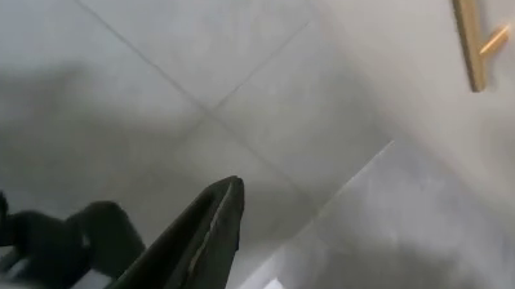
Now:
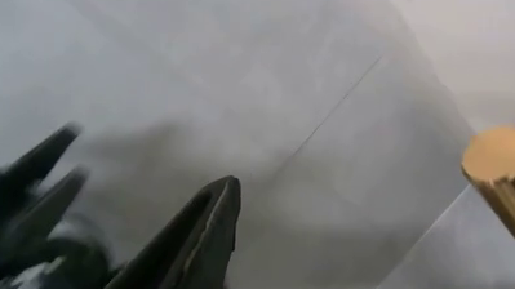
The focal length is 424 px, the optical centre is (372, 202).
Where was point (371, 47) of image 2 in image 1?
[299, 11]
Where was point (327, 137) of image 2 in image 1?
[248, 95]
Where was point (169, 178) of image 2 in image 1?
[74, 123]
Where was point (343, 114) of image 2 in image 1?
[267, 74]
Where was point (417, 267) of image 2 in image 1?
[328, 225]
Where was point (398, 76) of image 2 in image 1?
[324, 43]
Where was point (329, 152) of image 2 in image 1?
[250, 110]
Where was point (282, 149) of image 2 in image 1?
[201, 102]
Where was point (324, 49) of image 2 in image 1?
[252, 7]
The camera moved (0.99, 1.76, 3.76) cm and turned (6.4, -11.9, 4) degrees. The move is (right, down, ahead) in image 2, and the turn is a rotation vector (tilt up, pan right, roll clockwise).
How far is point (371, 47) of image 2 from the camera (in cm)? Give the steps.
Match in image 1: (299, 11)
Lens distortion: small
Without the rotation = (299, 11) rotated by (-6.4, 11.9, -4) degrees = (378, 70)
Parallax in y = 70 − 47 = 23 px
Pixels from centre = 70 − 202 = -132 px
Depth = (focal length × move down − pixels from centre × move ahead) ÷ parallax = (424 × 1.76 − (-132) × 3.76) ÷ 23 = (746.24 − (-496.32)) ÷ 23 = 1242.56 ÷ 23 = 54.0 cm
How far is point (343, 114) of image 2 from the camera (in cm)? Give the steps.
Match in image 1: (267, 74)
Lens distortion: small
Without the rotation = (267, 74) rotated by (-6.4, 11.9, -4) degrees = (352, 131)
Parallax in y = 131 − 114 = 17 px
Pixels from centre = 131 − 202 = -71 px
Depth = (focal length × move down − pixels from centre × move ahead) ÷ parallax = (424 × 1.76 − (-71) × 3.76) ÷ 17 = (746.24 − (-266.96)) ÷ 17 = 1013.2 ÷ 17 = 59.6 cm
